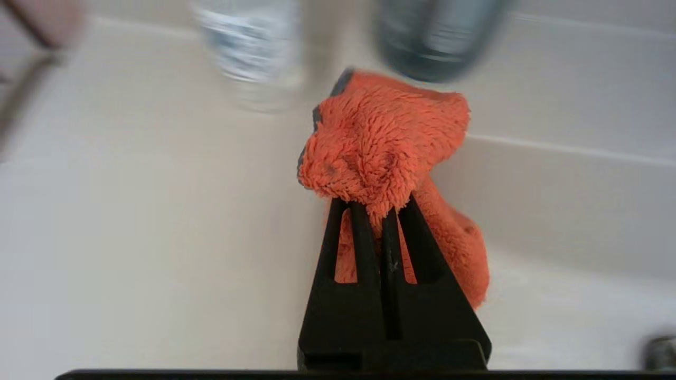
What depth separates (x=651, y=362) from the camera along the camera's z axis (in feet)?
0.807

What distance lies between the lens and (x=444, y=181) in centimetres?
26.8

